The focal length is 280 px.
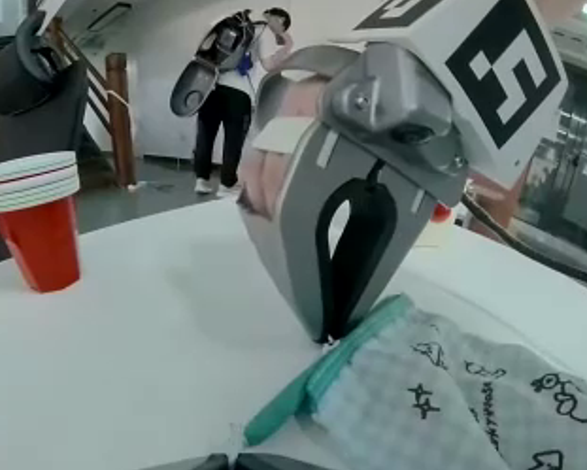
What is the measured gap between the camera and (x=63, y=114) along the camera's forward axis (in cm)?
37.6

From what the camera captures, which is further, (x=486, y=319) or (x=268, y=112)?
(x=486, y=319)

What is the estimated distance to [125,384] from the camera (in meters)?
0.11

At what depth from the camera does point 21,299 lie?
0.504ft

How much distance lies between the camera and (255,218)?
15.0 cm

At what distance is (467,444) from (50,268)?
271mm

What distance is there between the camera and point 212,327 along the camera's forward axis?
166 millimetres

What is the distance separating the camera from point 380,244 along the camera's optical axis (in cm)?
16.0

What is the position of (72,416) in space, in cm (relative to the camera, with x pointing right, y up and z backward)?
(-9.9, -7.9, -8.5)

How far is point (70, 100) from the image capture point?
370mm

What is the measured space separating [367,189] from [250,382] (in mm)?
115

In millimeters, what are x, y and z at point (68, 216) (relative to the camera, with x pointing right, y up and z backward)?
(-158, 23, -170)

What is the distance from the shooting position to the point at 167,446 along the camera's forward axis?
8.7 centimetres

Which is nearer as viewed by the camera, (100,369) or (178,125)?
(100,369)

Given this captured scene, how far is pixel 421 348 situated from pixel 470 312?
13.6cm

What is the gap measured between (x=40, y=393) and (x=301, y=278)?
5.84 inches

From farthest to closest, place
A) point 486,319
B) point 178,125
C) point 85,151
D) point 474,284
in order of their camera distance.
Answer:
point 178,125 → point 85,151 → point 474,284 → point 486,319

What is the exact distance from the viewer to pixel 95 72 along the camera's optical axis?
7.964 ft

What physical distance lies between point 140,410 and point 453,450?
13.7cm

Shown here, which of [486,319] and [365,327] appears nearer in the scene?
[365,327]

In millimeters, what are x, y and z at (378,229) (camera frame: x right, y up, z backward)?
(46, 4, -161)

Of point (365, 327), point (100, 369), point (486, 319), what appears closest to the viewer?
point (100, 369)

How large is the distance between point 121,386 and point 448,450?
5.98 inches
